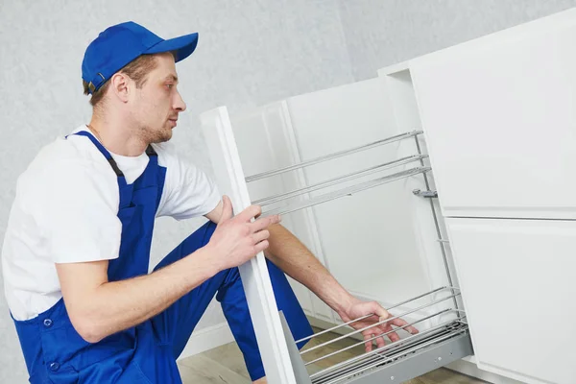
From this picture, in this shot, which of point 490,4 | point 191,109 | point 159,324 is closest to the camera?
point 159,324

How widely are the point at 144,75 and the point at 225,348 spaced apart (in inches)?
60.0

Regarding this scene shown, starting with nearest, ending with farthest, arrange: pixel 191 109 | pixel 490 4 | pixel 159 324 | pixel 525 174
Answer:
pixel 525 174
pixel 159 324
pixel 490 4
pixel 191 109

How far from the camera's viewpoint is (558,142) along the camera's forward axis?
1217 millimetres

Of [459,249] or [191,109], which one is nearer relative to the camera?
[459,249]

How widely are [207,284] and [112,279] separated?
0.25 meters

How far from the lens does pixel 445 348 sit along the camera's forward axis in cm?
156

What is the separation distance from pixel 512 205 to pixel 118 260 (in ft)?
2.84

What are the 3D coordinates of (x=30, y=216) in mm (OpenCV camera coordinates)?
(-530, 50, 1438)

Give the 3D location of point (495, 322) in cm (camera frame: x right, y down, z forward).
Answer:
(43, 27, 146)

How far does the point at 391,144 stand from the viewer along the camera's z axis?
89.1 inches

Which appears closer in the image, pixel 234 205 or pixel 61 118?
pixel 234 205

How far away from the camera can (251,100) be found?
2.98m

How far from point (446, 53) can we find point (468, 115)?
0.13 m

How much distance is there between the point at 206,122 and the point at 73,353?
564 millimetres

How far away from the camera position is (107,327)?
1371 millimetres

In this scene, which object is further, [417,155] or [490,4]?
[490,4]

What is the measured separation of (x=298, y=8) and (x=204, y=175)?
156cm

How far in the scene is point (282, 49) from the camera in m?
3.08

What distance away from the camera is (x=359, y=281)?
220 centimetres

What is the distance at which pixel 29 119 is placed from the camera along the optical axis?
2623 mm

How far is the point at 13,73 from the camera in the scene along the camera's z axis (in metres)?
2.61

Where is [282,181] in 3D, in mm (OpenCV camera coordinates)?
(-17, -33, 2275)
